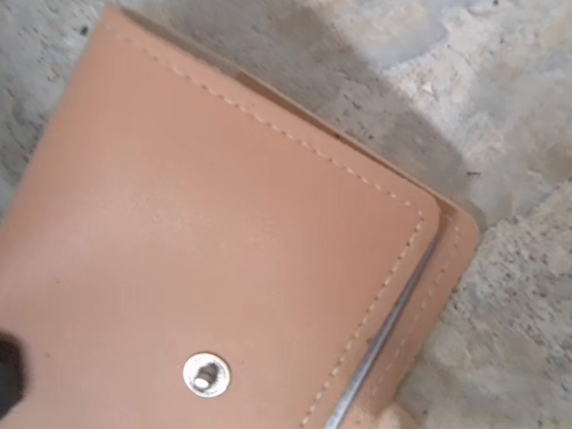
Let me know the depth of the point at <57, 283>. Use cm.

The depth is 12 cm.

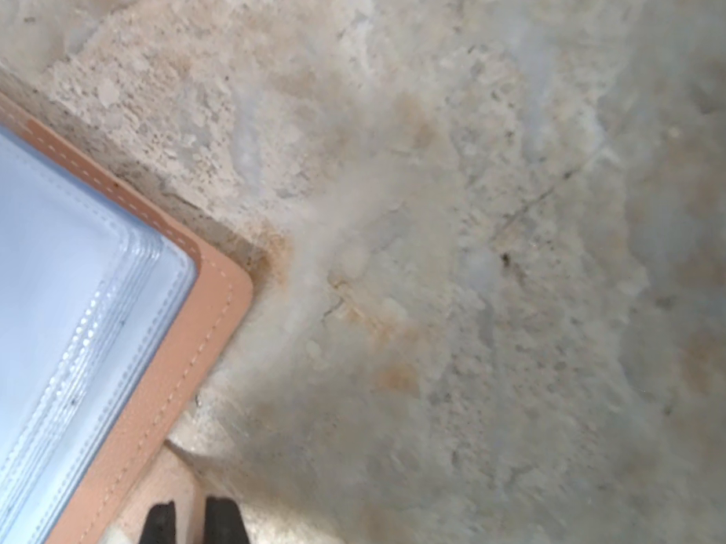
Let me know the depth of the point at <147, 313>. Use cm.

The depth is 10 cm.

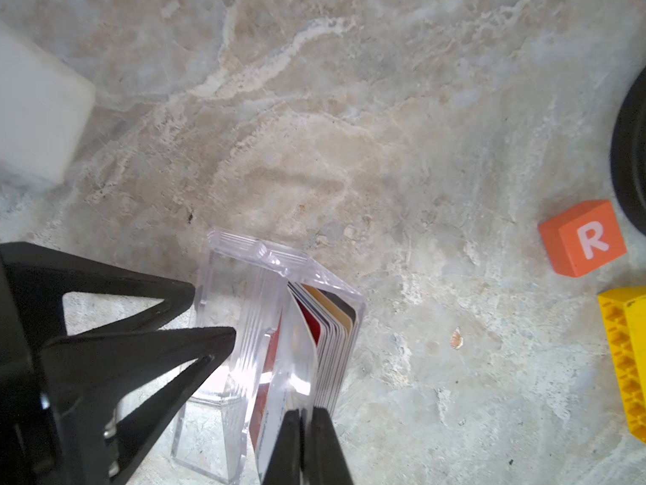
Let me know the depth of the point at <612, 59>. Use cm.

The depth is 17 cm.

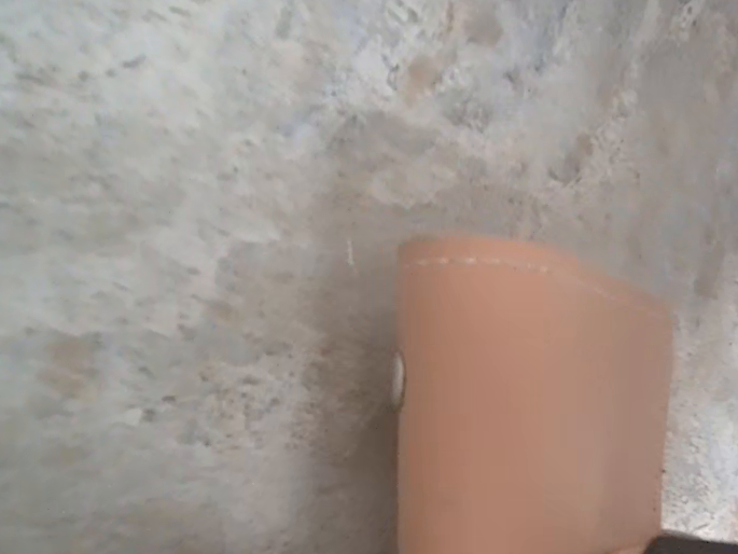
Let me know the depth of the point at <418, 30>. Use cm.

The depth is 12 cm.

